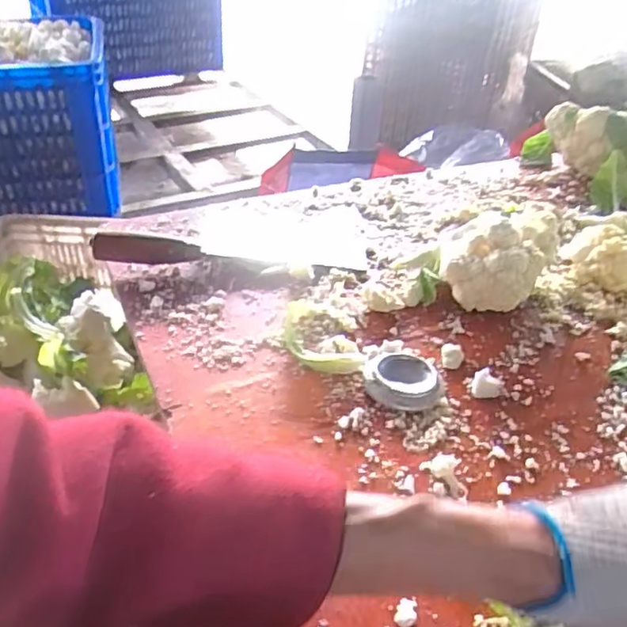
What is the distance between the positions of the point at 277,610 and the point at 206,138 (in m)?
1.550

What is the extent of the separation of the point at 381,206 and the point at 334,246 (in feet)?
0.376

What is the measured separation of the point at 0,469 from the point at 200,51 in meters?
1.898

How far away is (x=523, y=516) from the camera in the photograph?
0.286m

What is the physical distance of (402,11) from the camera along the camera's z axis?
4.804 feet

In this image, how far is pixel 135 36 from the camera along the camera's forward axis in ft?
5.798

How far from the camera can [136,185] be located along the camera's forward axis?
1.446 metres

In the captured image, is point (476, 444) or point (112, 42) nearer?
point (476, 444)

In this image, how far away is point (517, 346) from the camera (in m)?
0.524

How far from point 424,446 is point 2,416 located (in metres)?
0.274

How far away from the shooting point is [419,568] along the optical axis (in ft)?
0.928

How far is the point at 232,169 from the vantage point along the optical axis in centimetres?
163.9

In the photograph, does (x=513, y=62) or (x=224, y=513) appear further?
(x=513, y=62)

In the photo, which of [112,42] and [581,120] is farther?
[112,42]

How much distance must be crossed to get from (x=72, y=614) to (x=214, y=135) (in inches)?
60.50

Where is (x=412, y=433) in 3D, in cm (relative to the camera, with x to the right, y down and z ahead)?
(7.0, 8.5, 44.1)

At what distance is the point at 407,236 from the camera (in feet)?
2.211

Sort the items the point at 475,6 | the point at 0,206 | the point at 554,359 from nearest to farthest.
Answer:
the point at 554,359 → the point at 0,206 → the point at 475,6

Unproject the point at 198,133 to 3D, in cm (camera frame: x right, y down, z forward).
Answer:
(-30.9, -48.4, 167.2)

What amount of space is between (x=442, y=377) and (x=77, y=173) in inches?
32.20

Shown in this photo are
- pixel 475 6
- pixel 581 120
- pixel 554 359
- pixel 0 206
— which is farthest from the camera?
pixel 475 6

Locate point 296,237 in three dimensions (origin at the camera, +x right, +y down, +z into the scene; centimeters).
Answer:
(-1.8, -8.0, 66.0)

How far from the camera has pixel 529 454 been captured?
0.431 metres
